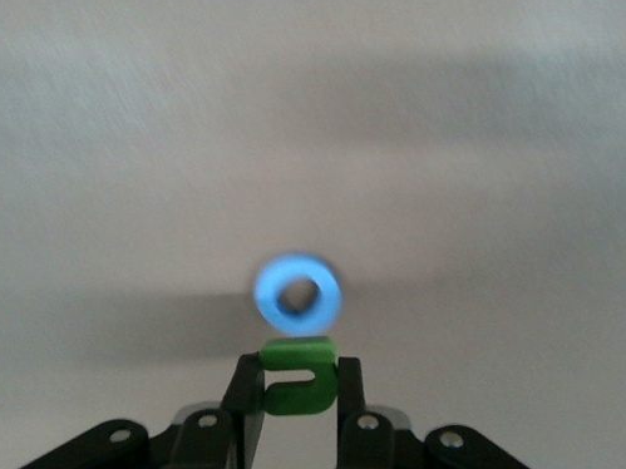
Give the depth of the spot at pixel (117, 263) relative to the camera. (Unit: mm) 199
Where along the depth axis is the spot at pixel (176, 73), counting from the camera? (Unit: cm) 18.1
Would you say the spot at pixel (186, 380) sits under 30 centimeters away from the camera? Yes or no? Yes.
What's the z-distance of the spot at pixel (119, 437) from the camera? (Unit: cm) 11.1
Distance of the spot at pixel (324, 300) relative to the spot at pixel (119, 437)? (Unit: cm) 10.3
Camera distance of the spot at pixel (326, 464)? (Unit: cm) 22.4
